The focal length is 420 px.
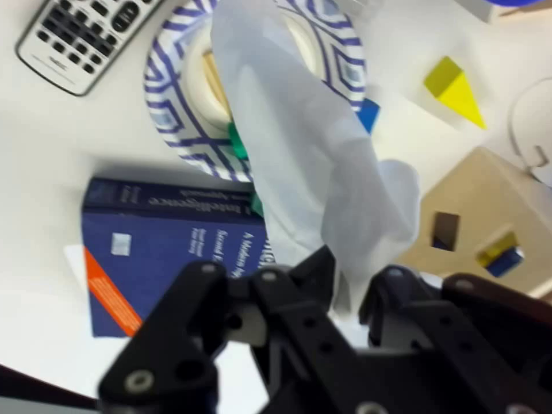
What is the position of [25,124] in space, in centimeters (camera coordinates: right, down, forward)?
(-19.6, -6.4, 32.5)

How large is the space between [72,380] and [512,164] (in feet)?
1.979

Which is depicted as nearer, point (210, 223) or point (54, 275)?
point (210, 223)

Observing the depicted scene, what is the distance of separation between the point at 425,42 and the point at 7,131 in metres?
0.329

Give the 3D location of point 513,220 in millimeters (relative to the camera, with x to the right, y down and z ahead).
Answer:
(184, 11, 333)

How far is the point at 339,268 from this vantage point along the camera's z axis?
143mm

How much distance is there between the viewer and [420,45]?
1.054ft

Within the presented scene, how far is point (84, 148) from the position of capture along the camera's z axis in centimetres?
34.1

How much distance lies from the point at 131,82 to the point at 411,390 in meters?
0.291

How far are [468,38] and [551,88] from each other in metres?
0.093

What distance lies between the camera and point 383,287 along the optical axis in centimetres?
12.4

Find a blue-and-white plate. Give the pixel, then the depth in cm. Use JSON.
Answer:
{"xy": [163, 115], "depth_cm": 29.6}

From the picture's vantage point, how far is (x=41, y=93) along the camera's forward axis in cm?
31.0

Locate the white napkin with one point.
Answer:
(289, 132)

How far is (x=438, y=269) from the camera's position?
0.376 m

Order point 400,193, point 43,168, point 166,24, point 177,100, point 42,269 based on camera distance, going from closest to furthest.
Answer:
point 400,193 → point 166,24 → point 177,100 → point 43,168 → point 42,269

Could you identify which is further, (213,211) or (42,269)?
(42,269)

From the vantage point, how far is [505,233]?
13.18 inches

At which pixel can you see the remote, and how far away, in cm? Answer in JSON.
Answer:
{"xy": [85, 42], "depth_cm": 27.0}

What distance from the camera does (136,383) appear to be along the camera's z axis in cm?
8.1
